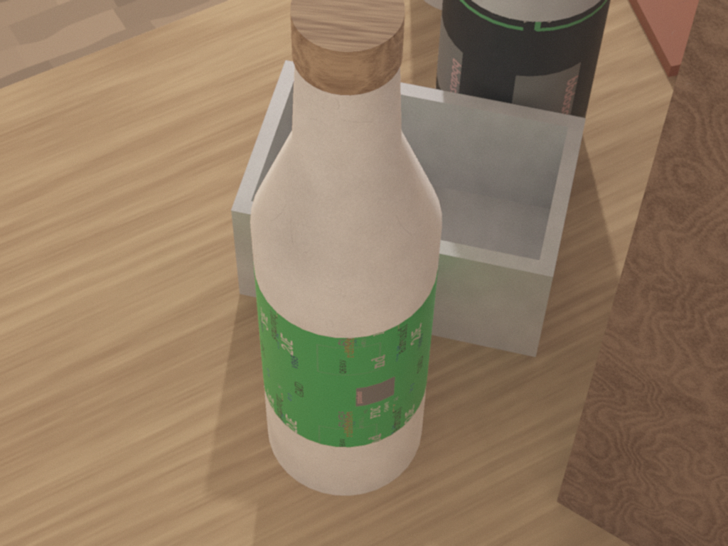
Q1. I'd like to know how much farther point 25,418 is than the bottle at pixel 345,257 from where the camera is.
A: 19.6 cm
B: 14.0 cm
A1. B

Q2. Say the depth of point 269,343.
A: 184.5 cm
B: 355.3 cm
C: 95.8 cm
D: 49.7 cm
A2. D

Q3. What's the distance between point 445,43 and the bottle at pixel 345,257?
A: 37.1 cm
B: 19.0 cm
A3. B

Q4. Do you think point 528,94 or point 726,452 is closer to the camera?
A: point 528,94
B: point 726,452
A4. B

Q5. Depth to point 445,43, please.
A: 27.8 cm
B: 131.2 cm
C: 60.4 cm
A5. C

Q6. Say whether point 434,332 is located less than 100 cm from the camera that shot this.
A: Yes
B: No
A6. A

